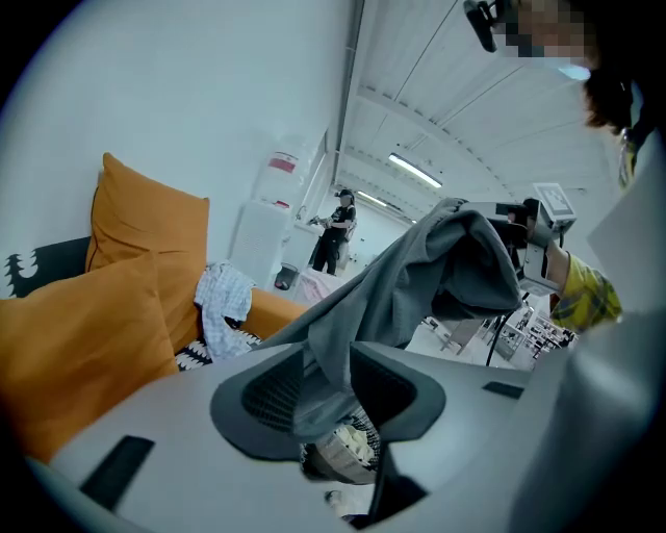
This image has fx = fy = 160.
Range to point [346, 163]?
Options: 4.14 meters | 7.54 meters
4.14 meters
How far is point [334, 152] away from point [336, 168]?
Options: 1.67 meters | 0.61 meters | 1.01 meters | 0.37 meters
1.01 meters
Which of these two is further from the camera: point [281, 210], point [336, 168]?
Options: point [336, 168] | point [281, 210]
point [336, 168]
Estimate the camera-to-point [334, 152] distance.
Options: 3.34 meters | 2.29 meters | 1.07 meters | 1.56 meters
3.34 meters
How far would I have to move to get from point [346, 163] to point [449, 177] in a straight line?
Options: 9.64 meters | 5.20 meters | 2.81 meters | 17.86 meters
2.81 meters
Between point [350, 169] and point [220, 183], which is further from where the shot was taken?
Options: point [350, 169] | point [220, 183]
point [350, 169]
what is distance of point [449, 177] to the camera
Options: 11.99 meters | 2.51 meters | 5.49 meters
2.51 meters
